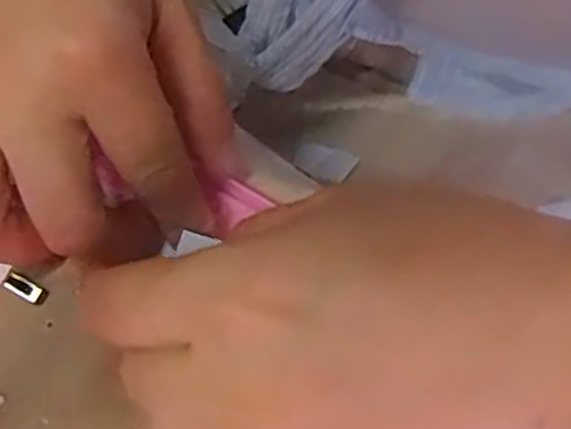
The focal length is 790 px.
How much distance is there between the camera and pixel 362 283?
0.580 ft

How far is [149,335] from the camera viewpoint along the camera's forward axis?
0.621 ft

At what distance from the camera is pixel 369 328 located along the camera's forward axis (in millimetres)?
176

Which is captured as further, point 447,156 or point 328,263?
point 447,156

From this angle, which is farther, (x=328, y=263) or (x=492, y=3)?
(x=492, y=3)

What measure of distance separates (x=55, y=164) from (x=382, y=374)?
105 millimetres

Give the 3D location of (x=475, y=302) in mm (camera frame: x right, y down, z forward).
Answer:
(42, 20, 179)

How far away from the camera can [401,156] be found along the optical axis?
36.2 centimetres

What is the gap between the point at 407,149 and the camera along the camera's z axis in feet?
1.190

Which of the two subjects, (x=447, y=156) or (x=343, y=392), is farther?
(x=447, y=156)

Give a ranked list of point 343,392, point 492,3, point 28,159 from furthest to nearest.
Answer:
point 492,3 > point 28,159 > point 343,392

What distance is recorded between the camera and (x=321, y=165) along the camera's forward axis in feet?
1.206

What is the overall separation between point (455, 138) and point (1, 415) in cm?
22.7

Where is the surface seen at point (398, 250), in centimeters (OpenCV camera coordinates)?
(2.6, 0.8, 18.4)

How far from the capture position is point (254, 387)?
0.578 ft

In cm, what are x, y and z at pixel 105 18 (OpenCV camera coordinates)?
(-4.7, -5.1, 20.7)

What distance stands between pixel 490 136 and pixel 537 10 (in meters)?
0.128

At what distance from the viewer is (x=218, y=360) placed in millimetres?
179

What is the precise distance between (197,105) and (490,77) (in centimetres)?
16.5

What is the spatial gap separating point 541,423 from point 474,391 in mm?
17

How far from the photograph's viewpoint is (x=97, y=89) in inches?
8.27

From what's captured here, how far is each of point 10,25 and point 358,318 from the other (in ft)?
0.393

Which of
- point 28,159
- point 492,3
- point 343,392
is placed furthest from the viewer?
point 492,3
